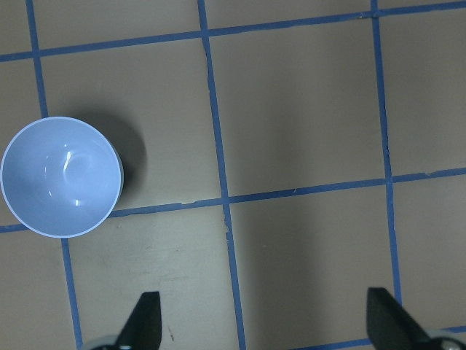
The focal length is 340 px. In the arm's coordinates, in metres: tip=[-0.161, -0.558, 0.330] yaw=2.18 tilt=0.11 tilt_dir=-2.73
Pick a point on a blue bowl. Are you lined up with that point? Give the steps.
Blue bowl: pixel (62, 179)
Where the gripper would land: (240, 214)
Offset right in the image ≈ -0.251 m
Offset up in the image ≈ 0.058 m
Image right, in the arm's axes = (cos(yaw), sin(yaw)) = (cos(2.18), sin(2.18)) = (-0.572, 0.820)
Image up, in the arm's axes = (-sin(yaw), cos(yaw)) = (-0.820, -0.572)
Move = offset right × image right + offset up × image up = -0.251 × (-0.572, 0.820) + 0.058 × (-0.820, -0.572) = (0.096, -0.239) m
Goal = tip + move = (-0.161, -0.558) + (0.096, -0.239) = (-0.065, -0.797) m
Length of the move = √(0.096² + (-0.239)²) = 0.258 m
Lined up (within 0.02 m)? 0.258 ≥ 0.02, so no
